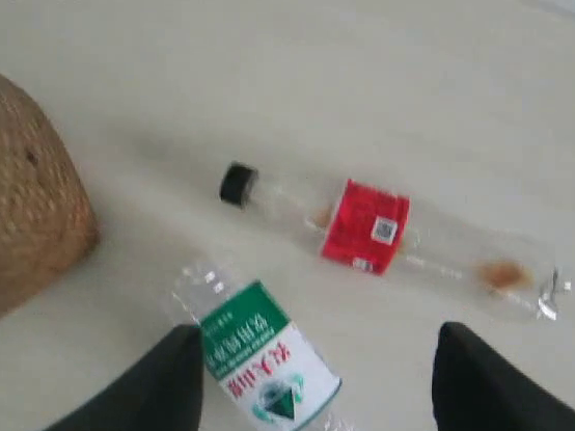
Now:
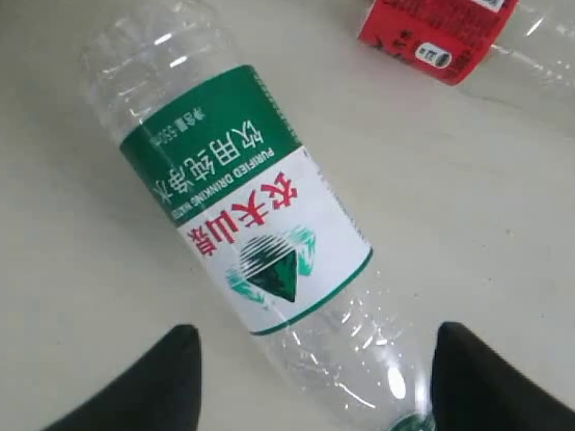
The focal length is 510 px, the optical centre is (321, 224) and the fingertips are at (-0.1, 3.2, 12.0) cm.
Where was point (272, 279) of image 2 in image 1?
[279, 407]
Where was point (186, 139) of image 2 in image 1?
[223, 329]
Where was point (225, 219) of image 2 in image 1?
[248, 374]
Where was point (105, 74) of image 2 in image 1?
[175, 297]
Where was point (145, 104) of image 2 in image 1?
[200, 313]
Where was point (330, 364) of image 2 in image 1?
out of view
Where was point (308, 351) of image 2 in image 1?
out of view
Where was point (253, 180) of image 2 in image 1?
[263, 348]
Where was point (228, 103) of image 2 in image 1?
[246, 305]
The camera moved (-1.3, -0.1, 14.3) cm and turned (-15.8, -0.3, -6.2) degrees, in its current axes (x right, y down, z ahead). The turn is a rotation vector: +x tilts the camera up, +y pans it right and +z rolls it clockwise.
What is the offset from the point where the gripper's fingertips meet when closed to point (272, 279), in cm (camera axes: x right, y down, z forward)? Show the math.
Match in image 1: (279, 407)
Lens distortion: small, but the parallax is too slight for a reliable depth
Depth ≈ 18.4 cm
Right of the camera = (x - centre x) × depth / focal length = (272 - 321) × 18.4 / 510 = -1.8 cm
Down from the camera = (y - centre y) × depth / focal length = (279 - 224) × 18.4 / 510 = 2.0 cm
Offset = (right, down, depth) - fingertips = (-1.8, 2.0, 18.4) - (-0.1, 3.2, 12.0) = (-1.7, -1.2, 6.4) cm
Is that point where the fingertips would close? no
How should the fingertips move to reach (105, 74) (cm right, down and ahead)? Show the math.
Match in image 1: (175, 297)
Lens distortion: small
With the camera's turn undone = (175, 297) rotated by (15.8, 0.3, 6.2) degrees = (178, 140)
Shift in x = 178 - 105 = 73 px
Pixels from centre = 178 - 321 = -143 px
Depth = (focal length × move right - pixels from centre × move ahead) / shift = (510 × (-1.3) - (-143) × 14.3) / 73 = (-663 - (-2044.9)) / 73 = 1381.9 / 73 = 18.9 cm
Right of the camera = (x - centre x) × depth / focal length = (105 - 321) × 18.9 / 510 = -8.0 cm
Down from the camera = (y - centre y) × depth / focal length = (74 - 224) × 18.9 / 510 = -5.6 cm
Offset = (right, down, depth) - fingertips = (-8.0, -5.6, 18.9) - (-0.1, 3.2, 12.0) = (-7.9, -8.8, 6.9) cm
Is that point where the fingertips would close? no
